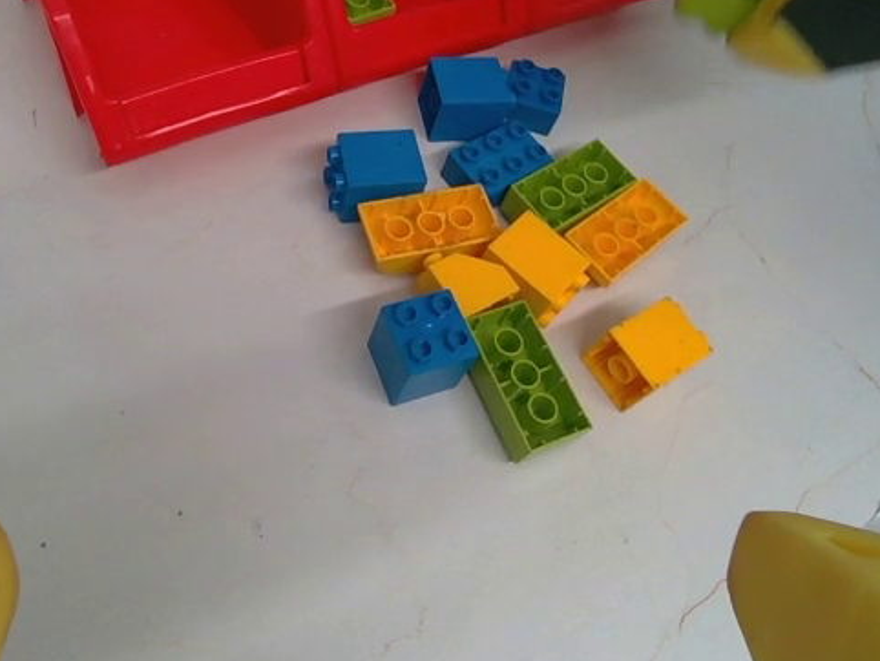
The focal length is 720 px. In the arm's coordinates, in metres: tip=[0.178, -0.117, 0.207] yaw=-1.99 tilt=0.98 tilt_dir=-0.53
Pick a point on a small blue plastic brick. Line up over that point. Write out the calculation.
Small blue plastic brick: at (424, 349)
Going straight down, the gripper lands at: (283, 644)
Gap right in the picture ≈ 0.048 m
Gap up in the picture ≈ 0.104 m
Picture right, in the arm's axes = (cos(yaw), sin(yaw)) = (cos(-1.99), sin(-1.99)) = (-0.407, -0.913)
Picture up, in the arm's axes = (-sin(yaw), cos(yaw)) = (0.913, -0.407)
Move = gap right * picture right + gap up * picture up = 0.048 * (-0.407, -0.913) + 0.104 * (0.913, -0.407) = (0.075, -0.086) m
New position = tip + move = (0.178, -0.117) + (0.075, -0.086) = (0.253, -0.203) m
Length of the move = sqrt(0.075^2 + (-0.086)^2) = 0.114 m
Lined up before the move (within 0.02 m)? 0.114 >= 0.02, so no
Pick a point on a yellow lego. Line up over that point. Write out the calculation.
Yellow lego: at (623, 230)
Going straight down, the gripper lands at: (283, 644)
Gap right in the picture ≈ 0.158 m
Gap up in the picture ≈ 0.184 m
Picture right, in the arm's axes = (cos(yaw), sin(yaw)) = (cos(-1.99), sin(-1.99)) = (-0.407, -0.913)
Picture up, in the arm's axes = (-sin(yaw), cos(yaw)) = (0.913, -0.407)
Move = gap right * picture right + gap up * picture up = 0.158 * (-0.407, -0.913) + 0.184 * (0.913, -0.407) = (0.104, -0.219) m
New position = tip + move = (0.178, -0.117) + (0.104, -0.219) = (0.282, -0.336) m
Length of the move = sqrt(0.104^2 + (-0.219)^2) = 0.242 m
Lined up before the move (within 0.02 m)? 0.242 >= 0.02, so no
